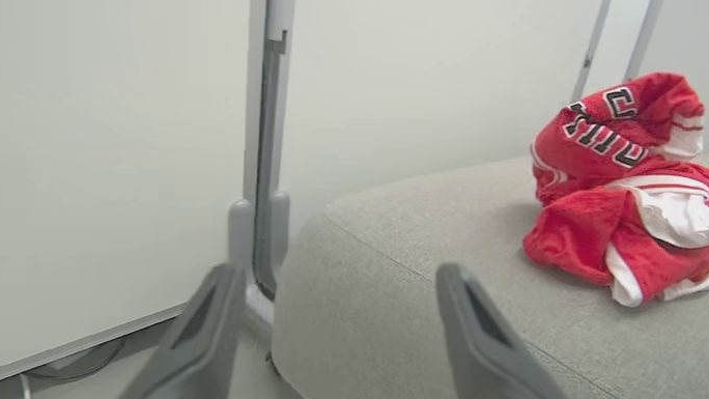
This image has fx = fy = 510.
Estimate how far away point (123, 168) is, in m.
0.673
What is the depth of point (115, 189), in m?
0.676
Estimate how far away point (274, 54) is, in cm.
76.7
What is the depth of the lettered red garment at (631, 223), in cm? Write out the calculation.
Real size ≈ 18.1 cm
Opposite edges: (587, 97), (657, 295)
Size in the image = √((657 - 587)² + (295 - 97)²) = 210 px
Distance = focal length · real size / size in the image = 510 · 18.1 / 210 = 44.0 cm
